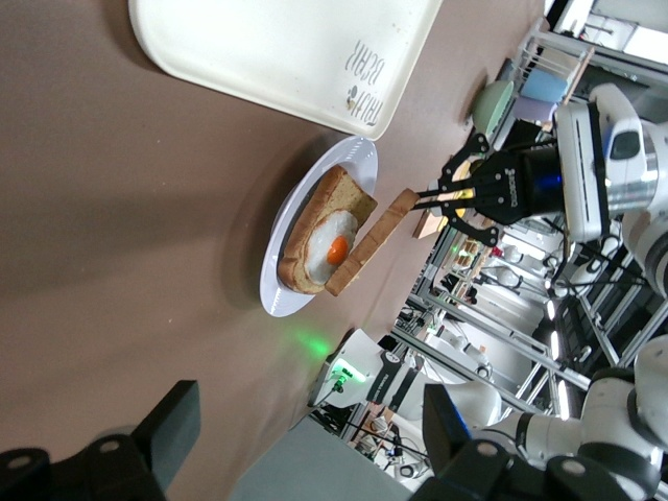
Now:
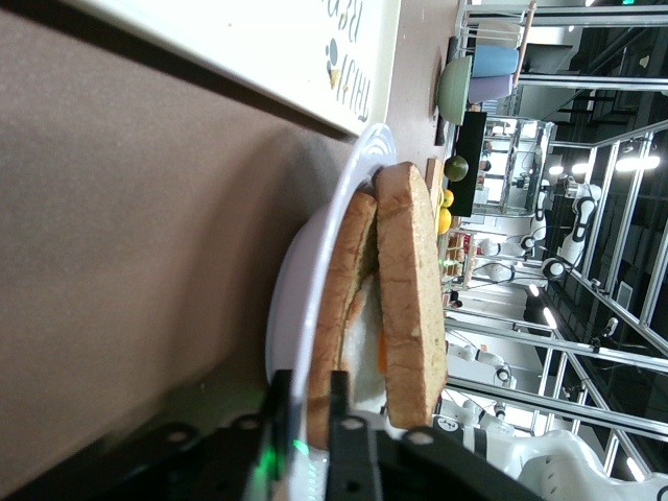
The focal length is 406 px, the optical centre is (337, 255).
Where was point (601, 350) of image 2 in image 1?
[566, 370]
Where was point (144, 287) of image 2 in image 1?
[242, 176]
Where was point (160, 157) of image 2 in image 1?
[259, 135]
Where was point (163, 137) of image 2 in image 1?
[262, 129]
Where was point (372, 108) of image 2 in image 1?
[380, 119]
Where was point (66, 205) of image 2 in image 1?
[232, 146]
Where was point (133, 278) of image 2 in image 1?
[240, 172]
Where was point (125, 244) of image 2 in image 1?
[241, 161]
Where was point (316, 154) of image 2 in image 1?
[330, 141]
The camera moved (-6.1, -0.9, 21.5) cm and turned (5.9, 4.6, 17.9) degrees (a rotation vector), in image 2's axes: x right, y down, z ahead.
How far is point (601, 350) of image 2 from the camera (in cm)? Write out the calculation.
Match in image 1: (566, 370)
Lens distortion: small
Corrected for the turn = (566, 370) rotated by (-5.9, -4.6, -17.9) degrees = (560, 339)
Shift in x = 560 − 601 = -41 px
Pixels from centre = 560 − 337 = 223 px
Depth = (focal length × move right − pixels from centre × move ahead) / shift = (406 × (-6.1) − 223 × 21.5) / (-41) = (-2476.6 − 4794.5) / (-41) = -7271.1 / (-41) = 177.3 cm
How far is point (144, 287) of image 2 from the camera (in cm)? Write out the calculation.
Match in image 1: (242, 176)
Lens distortion: small
Corrected for the turn = (242, 176) rotated by (-5.9, -4.6, -17.9) degrees = (195, 255)
Shift in x = 195 − 144 = 51 px
Pixels from centre = 195 − 337 = -142 px
Depth = (focal length × move right − pixels from centre × move ahead) / shift = (406 × (-6.1) − (-142) × 21.5) / 51 = (-2476.6 − (-3053)) / 51 = 576.4 / 51 = 11.3 cm
